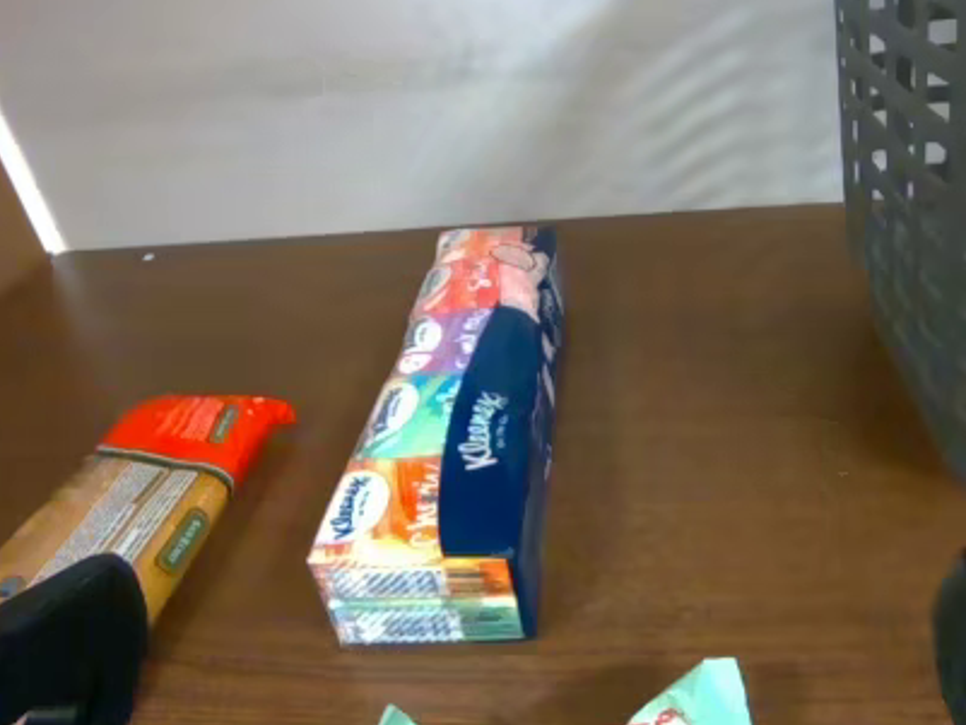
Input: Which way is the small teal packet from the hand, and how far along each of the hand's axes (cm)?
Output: 4.4 cm right, then 11.9 cm down, then 7.4 cm forward
